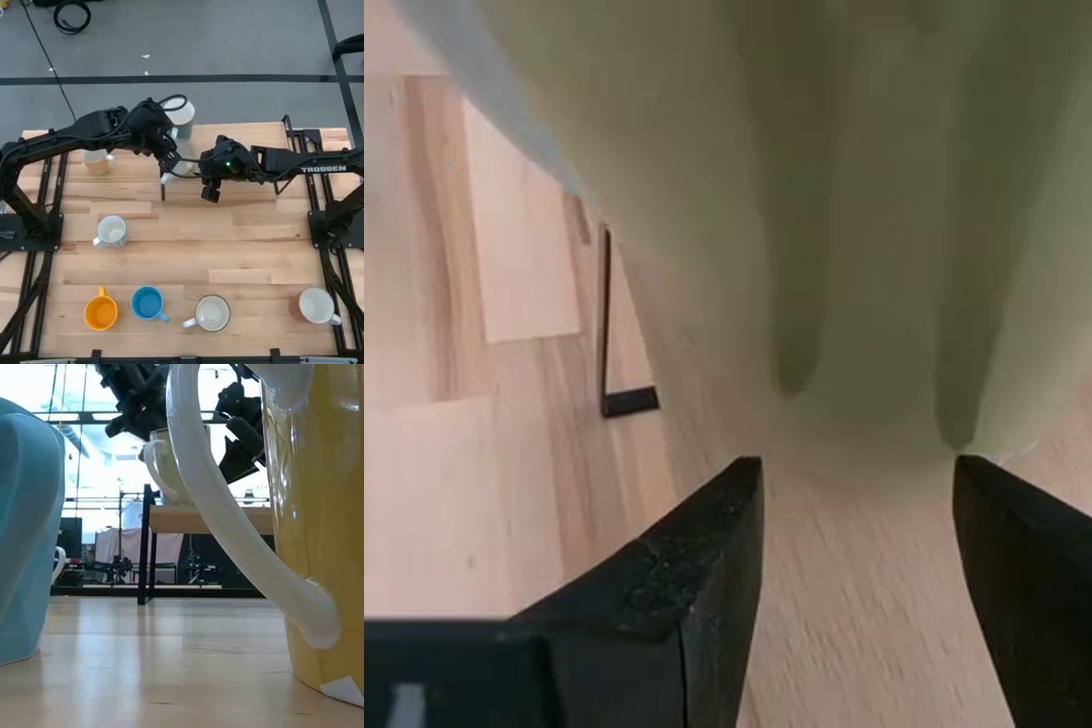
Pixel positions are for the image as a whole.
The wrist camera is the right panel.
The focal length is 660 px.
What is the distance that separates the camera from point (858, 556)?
0.14 metres

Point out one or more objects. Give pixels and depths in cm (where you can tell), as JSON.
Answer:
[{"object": "pale green mug", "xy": [931, 184]}, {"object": "black L-shaped key", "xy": [629, 402], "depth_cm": 30.4}]

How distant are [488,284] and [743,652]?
27.5 cm

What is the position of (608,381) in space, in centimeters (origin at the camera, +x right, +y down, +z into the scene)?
(-5.4, 0.8, 31.0)

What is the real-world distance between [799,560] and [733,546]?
0.215ft

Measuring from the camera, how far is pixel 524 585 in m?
0.26

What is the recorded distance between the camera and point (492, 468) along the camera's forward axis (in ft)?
0.93

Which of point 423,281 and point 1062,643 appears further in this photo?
point 423,281

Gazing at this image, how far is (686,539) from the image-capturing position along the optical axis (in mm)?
75

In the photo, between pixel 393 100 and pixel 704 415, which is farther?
pixel 393 100

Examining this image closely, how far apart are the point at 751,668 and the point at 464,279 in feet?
0.83

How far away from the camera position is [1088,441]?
167 mm

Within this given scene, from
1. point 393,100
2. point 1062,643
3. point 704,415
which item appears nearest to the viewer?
point 1062,643

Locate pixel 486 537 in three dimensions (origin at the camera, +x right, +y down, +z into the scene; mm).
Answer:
(-94, 68, 270)

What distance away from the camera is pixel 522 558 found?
0.27m

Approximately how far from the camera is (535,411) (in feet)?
0.98

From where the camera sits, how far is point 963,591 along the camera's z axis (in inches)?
5.56
